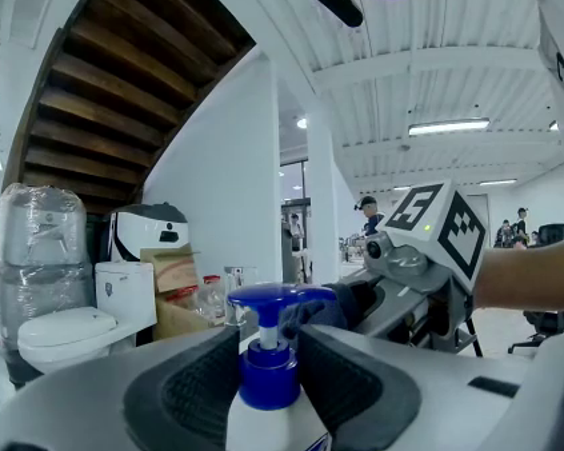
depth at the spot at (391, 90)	6.8 feet
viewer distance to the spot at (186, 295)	3.5 feet
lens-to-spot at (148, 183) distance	6.7 feet
